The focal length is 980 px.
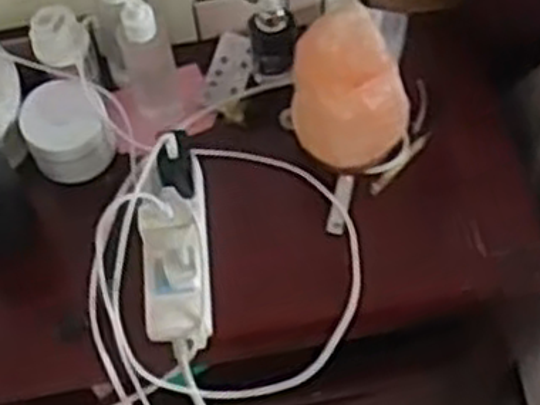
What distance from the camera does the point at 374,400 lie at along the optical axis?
1145mm

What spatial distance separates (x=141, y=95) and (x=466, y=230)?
356mm

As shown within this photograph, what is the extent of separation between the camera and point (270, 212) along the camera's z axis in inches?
36.19

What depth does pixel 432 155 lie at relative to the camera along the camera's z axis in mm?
1004

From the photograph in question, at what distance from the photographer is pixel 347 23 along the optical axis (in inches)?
30.65

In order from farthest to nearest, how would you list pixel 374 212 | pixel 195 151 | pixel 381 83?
pixel 374 212, pixel 195 151, pixel 381 83

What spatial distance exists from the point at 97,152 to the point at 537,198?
434 mm

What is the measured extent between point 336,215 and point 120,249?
21.3cm

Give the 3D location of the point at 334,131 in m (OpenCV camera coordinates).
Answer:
(0.057, -0.062, 0.859)

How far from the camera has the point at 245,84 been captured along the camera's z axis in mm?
988

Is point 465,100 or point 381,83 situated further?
point 465,100

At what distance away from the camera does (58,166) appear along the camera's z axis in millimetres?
922

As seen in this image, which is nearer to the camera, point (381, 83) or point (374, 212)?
point (381, 83)

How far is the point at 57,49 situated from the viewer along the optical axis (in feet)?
2.931

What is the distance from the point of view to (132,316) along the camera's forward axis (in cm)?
83.8

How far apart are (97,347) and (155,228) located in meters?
0.119

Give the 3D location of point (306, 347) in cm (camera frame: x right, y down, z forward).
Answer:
(3.4, 13.5, 91.7)

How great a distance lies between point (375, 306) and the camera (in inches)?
41.64

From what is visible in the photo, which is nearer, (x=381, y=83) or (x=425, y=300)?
(x=381, y=83)

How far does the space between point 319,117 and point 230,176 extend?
0.378ft

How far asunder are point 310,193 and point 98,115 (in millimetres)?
209

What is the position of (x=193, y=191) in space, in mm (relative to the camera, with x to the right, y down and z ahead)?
(-69, -10, 895)

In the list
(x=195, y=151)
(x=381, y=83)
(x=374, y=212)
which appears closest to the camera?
(x=381, y=83)
